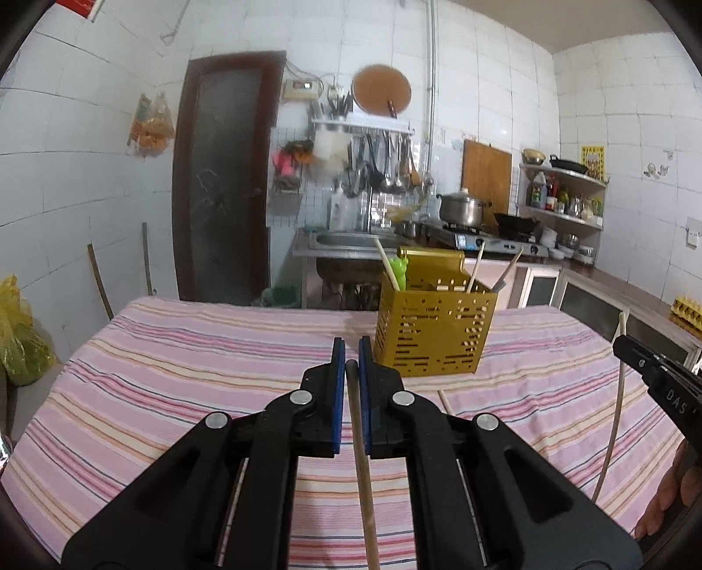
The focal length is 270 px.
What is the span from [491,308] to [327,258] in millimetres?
787

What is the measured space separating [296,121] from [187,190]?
79.7cm

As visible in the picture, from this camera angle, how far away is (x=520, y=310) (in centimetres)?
57.6

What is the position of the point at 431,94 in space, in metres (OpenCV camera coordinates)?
(0.526, -1.191, 1.398)

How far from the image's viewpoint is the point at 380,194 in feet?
4.99

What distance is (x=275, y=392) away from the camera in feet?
0.99

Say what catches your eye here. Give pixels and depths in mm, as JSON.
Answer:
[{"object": "yellow perforated utensil holder", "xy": [434, 336], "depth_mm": 342}, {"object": "striped tablecloth", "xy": [175, 377], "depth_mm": 286}, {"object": "wooden chopstick", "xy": [363, 465], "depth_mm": 101}]

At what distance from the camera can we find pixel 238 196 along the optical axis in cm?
147.8

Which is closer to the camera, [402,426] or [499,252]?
[402,426]

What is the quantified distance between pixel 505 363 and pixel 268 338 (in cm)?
39.1

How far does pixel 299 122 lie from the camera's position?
1.37 meters

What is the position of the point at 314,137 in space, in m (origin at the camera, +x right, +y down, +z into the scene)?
(-0.189, -0.746, 1.285)

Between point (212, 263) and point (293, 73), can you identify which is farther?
point (212, 263)

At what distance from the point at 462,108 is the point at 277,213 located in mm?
1424

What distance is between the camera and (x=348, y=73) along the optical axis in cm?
129.9

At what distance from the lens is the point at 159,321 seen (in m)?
0.40

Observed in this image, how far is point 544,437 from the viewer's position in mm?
223
